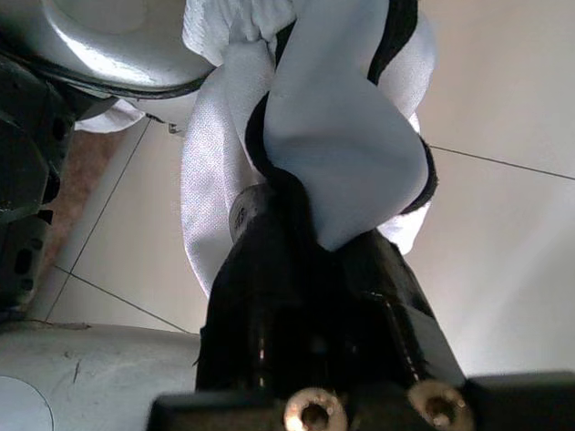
sensor-to-pixel <36, 239> distance (centimeters) = 20.5
depth at pixel <19, 138> (centimeters) = 17.6
pixel <37, 221> depth (from camera) (centimeters) = 20.3
